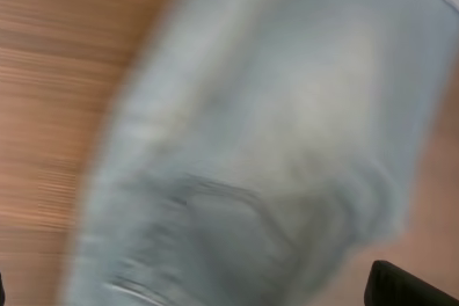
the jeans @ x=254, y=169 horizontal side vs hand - right
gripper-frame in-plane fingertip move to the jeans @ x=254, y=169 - right: 6.1 cm, down: 9.9 cm
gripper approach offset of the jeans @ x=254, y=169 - 22.9 cm
